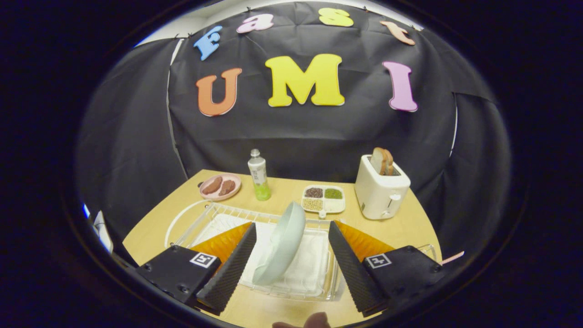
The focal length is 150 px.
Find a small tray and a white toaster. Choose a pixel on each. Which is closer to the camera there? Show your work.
Small tray: pixel (316, 204), depth ≈ 50.7 cm
White toaster: pixel (381, 189), depth ≈ 36.4 cm
Comparison: 36.4 < 50.7
Closer to the camera: white toaster
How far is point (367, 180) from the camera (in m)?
0.450
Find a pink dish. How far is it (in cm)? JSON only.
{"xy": [231, 176], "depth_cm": 68.2}
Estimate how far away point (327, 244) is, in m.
0.348
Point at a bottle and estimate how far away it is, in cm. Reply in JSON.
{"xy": [256, 163], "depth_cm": 48.4}
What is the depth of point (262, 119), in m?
0.645
